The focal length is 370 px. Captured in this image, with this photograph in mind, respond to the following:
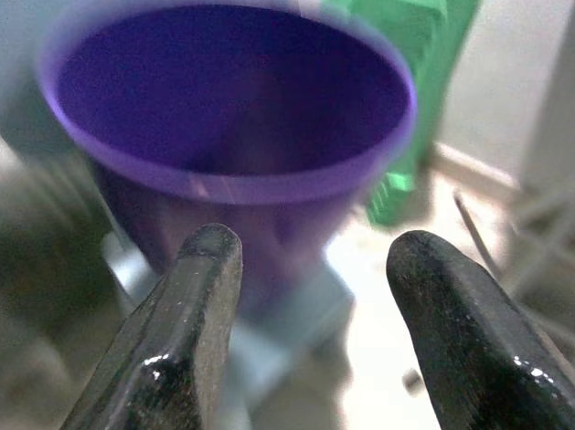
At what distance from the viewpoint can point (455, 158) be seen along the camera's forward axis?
1052 mm

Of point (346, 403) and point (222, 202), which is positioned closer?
point (222, 202)

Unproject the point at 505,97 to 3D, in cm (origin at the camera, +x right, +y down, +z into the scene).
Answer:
(53.7, -29.0, 89.4)

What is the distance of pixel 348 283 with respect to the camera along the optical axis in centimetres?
53.0

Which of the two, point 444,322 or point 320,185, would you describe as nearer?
point 444,322

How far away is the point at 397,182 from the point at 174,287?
2.614 ft

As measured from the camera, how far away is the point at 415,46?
2.160 ft

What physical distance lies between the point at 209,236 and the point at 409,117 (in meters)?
0.226

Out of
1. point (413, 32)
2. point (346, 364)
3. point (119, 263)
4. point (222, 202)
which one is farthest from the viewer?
point (346, 364)

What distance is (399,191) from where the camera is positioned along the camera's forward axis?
2.706 feet

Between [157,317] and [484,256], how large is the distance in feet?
3.281

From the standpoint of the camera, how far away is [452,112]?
978 millimetres

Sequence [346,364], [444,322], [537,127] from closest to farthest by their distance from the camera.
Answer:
1. [444,322]
2. [346,364]
3. [537,127]

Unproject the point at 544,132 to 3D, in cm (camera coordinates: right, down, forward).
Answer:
(63.9, -20.5, 90.4)

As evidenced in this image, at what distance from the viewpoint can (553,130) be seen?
0.890 metres

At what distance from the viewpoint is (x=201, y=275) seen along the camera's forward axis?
0.069m

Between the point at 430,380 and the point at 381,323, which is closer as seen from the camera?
the point at 430,380

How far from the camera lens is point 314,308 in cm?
50.0

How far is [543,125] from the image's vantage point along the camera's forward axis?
0.893 meters

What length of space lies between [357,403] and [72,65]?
2.410 feet

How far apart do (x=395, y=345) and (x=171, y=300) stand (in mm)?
802

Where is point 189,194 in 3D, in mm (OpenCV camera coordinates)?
(-52, -11, 196)

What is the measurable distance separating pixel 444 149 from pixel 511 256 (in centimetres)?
34.3
